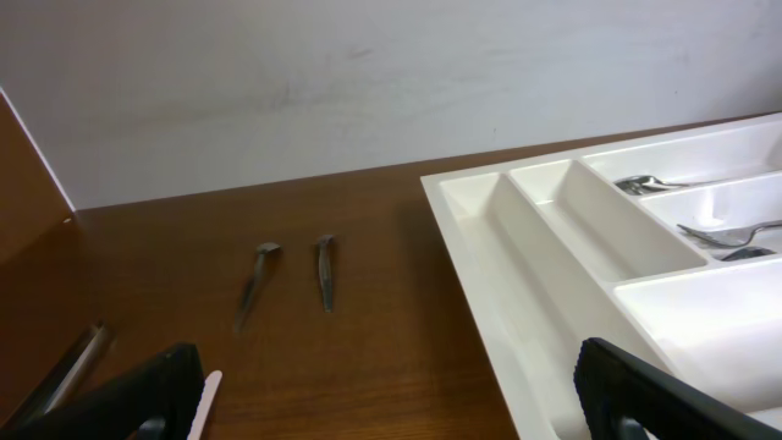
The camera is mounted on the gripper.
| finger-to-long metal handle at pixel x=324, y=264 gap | 33.6 cm |
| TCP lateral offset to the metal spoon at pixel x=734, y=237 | right: 31.2 cm |
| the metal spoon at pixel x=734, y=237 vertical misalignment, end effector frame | down: 9.9 cm |
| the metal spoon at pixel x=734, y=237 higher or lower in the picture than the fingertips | higher |
